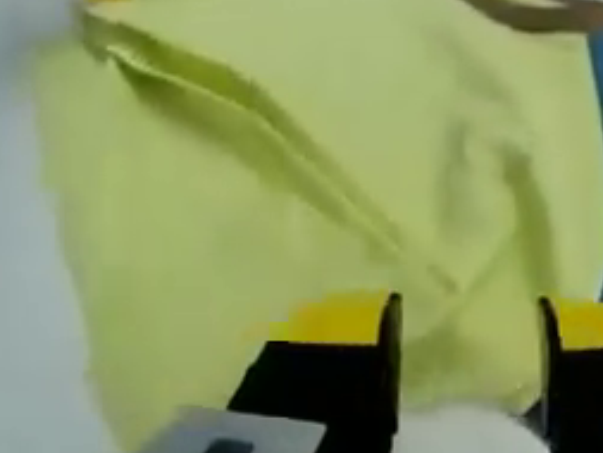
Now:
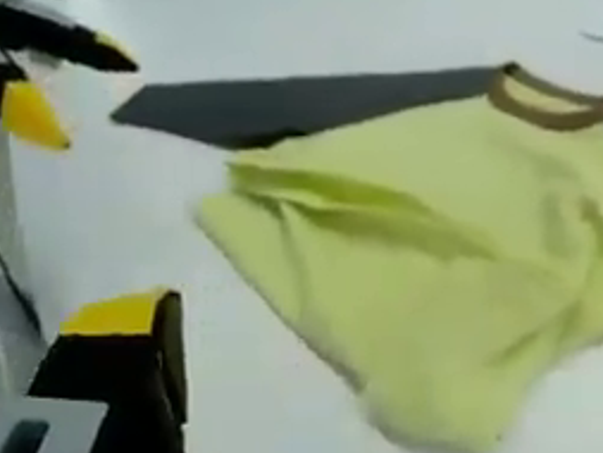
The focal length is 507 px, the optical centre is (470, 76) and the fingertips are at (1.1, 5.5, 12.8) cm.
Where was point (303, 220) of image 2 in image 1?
[124, 84]
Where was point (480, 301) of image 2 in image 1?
[292, 263]
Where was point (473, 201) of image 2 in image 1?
[346, 106]
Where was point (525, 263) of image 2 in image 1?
[387, 223]
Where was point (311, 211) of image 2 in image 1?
[132, 72]
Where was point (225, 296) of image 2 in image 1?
[9, 172]
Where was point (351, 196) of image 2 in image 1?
[175, 65]
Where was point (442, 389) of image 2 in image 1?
[172, 378]
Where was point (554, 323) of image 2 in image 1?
[422, 345]
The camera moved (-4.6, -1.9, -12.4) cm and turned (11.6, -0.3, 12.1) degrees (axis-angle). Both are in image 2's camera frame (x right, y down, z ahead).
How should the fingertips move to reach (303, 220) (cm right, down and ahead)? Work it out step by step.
Match in image 1: (124, 84)
Lens distortion: too large to triangulate
Estimated depth ≈ 32.8 cm
Right of the camera ≈ -11.5 cm
Down from the camera ≈ 10.0 cm
From the fingertips = (right, down, depth) - fingertips = (-11.5, 10.0, 32.8) - (1.1, 5.5, 12.8) = (-12.6, 4.5, 20.0) cm
Would the fingertips close on that exact spot? no
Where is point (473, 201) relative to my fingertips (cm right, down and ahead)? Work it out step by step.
Match in image 1: (346, 106)
Lens distortion: small
Corrected for the turn = (346, 106) rotated by (-11.6, 0.3, -12.1) degrees = (365, 237)
Parallax in x = 365 - 473 = -108 px
Pixels from centre = 365 - 470 = -105 px
Depth = (focal length × move right - pixels from centre × move ahead) / parallax = (507 × (-4.6) - (-105) × (-12.4)) / (-108) = (-2332.2 - 1302) / (-108) = -3634.2 / (-108) = 33.6 cm
Right of the camera ≈ 0.2 cm
Down from the camera ≈ 8.5 cm
From the fingertips = (right, down, depth) - fingertips = (0.2, 8.5, 33.6) - (1.1, 5.5, 12.8) = (-0.9, 3.0, 20.8) cm
Would the fingertips close on that exact spot? no
